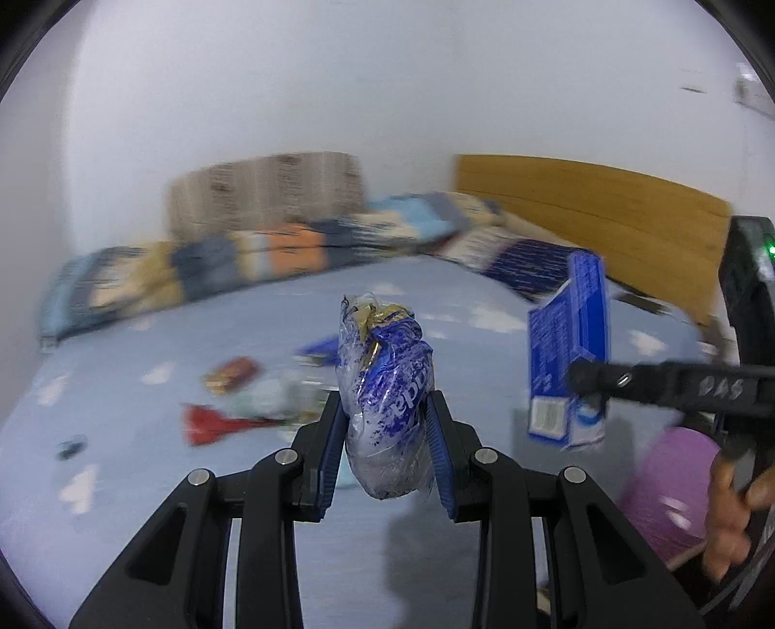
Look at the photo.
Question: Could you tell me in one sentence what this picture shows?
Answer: A black gripper holds a crumpled clear and blue plastic packet over a bed with a bluish patterned sheet, while a second device on the right holds a blue and white package.

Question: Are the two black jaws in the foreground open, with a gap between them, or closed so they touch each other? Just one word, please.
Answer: Open

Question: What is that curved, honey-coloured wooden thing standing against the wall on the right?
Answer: It looks like the headboard of a bed.

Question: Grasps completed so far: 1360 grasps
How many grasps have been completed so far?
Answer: So far, 1360 grasps have been completed.

Question: 0.05 metres: is the crumpled blue plastic bag near (388, 387) wider than that? Format: JSON
Answer: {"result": false}

Question: Tell me the distance from the viewpoint to the crumpled blue plastic bag near (388, 387). Report lengths in meters. Format: JSON
Answer: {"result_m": 0.104}

